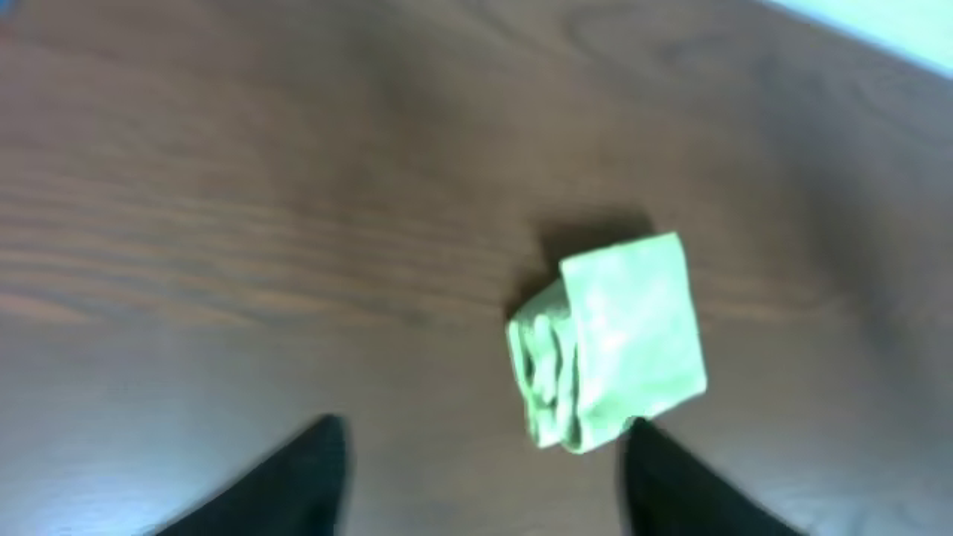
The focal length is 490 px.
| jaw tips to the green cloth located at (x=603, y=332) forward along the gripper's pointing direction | 191 millimeters |
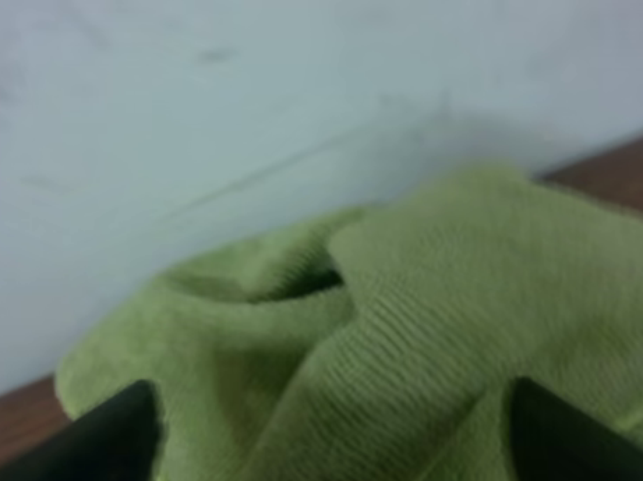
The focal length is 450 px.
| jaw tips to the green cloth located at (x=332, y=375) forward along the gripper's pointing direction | 9 millimeters |
